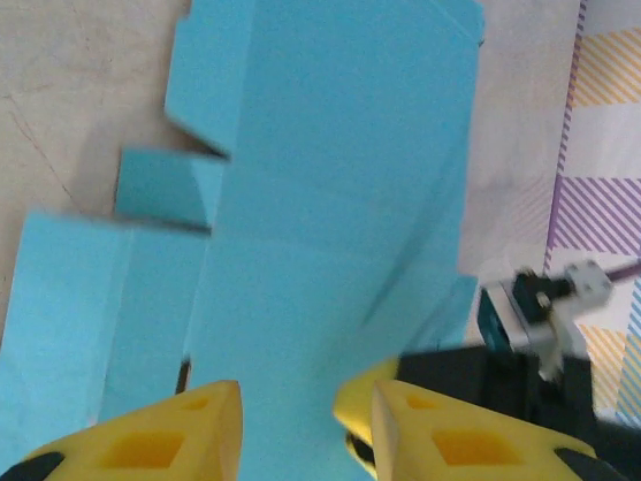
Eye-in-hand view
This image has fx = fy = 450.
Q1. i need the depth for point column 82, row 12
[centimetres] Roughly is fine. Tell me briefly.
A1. The estimated depth of point column 82, row 12 from the camera is 13cm.

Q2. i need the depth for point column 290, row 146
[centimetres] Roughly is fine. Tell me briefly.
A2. The estimated depth of point column 290, row 146 from the camera is 18cm.

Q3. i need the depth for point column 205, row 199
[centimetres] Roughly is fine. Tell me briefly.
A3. The estimated depth of point column 205, row 199 from the camera is 15cm.

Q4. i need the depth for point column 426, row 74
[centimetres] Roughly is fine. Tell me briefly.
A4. The estimated depth of point column 426, row 74 from the camera is 25cm.

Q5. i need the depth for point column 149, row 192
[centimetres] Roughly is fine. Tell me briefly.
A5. The estimated depth of point column 149, row 192 from the camera is 15cm.

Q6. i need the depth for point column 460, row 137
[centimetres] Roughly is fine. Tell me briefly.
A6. The estimated depth of point column 460, row 137 from the camera is 29cm.

